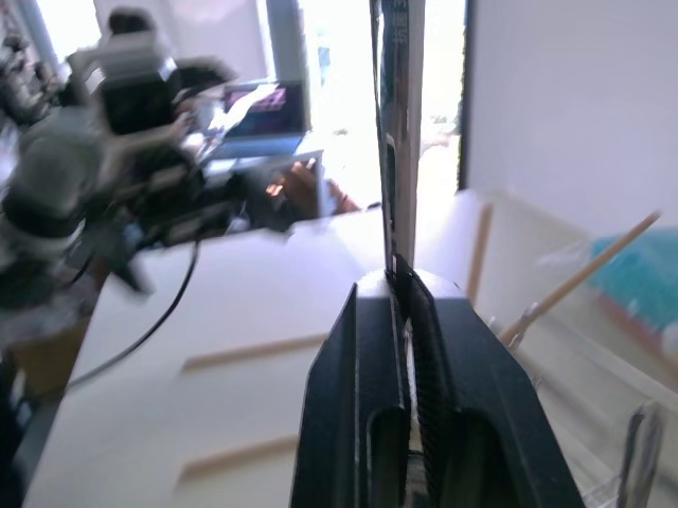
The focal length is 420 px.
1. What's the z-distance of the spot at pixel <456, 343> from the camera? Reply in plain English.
The depth is 6.9 cm.
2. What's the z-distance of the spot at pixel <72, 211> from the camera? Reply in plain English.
The depth is 23.7 cm.
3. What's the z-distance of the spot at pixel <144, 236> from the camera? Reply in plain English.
The depth is 25.5 cm.
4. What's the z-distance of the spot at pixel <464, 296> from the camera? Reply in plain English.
The depth is 7.9 cm.
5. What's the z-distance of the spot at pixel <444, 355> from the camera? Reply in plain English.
The depth is 6.7 cm.
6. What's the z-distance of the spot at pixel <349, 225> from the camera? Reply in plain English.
The depth is 83.8 cm.
